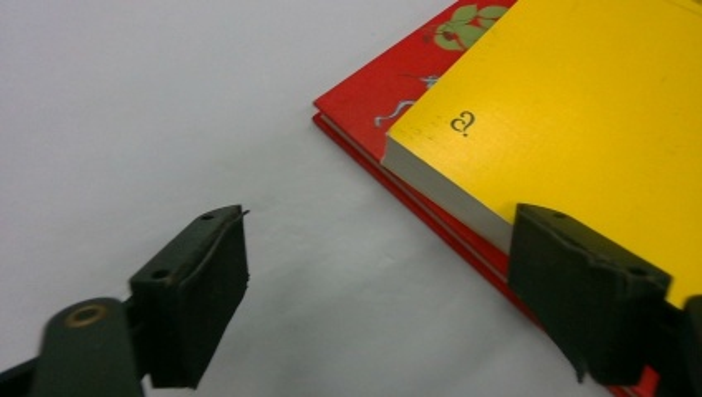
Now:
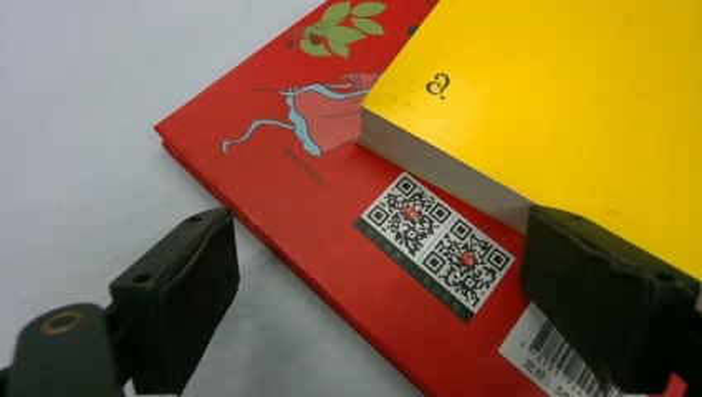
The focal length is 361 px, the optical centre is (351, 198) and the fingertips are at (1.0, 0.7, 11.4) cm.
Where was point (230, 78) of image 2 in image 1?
[376, 64]
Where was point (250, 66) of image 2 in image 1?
[394, 55]
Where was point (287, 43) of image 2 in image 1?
[423, 38]
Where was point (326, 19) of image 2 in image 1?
[456, 18]
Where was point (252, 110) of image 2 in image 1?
[398, 91]
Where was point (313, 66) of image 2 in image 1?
[448, 58]
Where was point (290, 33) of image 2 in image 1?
[425, 29]
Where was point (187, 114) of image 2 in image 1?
[343, 92]
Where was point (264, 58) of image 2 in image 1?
[404, 49]
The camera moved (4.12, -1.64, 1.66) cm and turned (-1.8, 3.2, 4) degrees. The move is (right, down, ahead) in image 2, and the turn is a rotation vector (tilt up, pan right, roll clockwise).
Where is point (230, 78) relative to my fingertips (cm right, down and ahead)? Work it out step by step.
Match in image 1: (376, 64)
Lens distortion: small
With the camera's turn undone = (376, 64) rotated by (1.8, -3.2, -4) degrees = (346, 50)
Parallax in x = 346 - 230 = 116 px
Pixels from centre = 346 - 351 = -5 px
Depth = (focal length * move right - pixels from centre * move ahead) / parallax = (361 * 4.12 - (-5) * 1.66) / 116 = (1487.32 - (-8.3)) / 116 = 1495.62 / 116 = 12.9 cm
Right of the camera = (x - centre x) * depth / focal length = (230 - 351) * 12.9 / 361 = -4.3 cm
Down from the camera = (y - centre y) * depth / focal length = (78 - 198) * 12.9 / 361 = -4.3 cm
Offset = (right, down, depth) - fingertips = (-4.3, -4.3, 12.9) - (1.0, 0.7, 11.4) = (-5.3, -5.0, 1.5) cm
Is that point where the fingertips would close? no
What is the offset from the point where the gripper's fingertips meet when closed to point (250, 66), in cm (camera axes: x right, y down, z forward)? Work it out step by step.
Match in image 1: (394, 55)
Lens distortion: small
With the camera's turn undone = (394, 55) rotated by (1.8, -3.2, -4) degrees = (364, 40)
Parallax in x = 364 - 250 = 114 px
Pixels from centre = 364 - 351 = 13 px
Depth = (focal length * move right - pixels from centre * move ahead) / parallax = (361 * 4.12 - 13 * 1.66) / 114 = (1487.32 - 21.58) / 114 = 1465.74 / 114 = 12.9 cm
Right of the camera = (x - centre x) * depth / focal length = (250 - 351) * 12.9 / 361 = -3.6 cm
Down from the camera = (y - centre y) * depth / focal length = (66 - 198) * 12.9 / 361 = -4.7 cm
Offset = (right, down, depth) - fingertips = (-3.6, -4.7, 12.9) - (1.0, 0.7, 11.4) = (-4.6, -5.4, 1.5) cm
Is that point where the fingertips would close? no
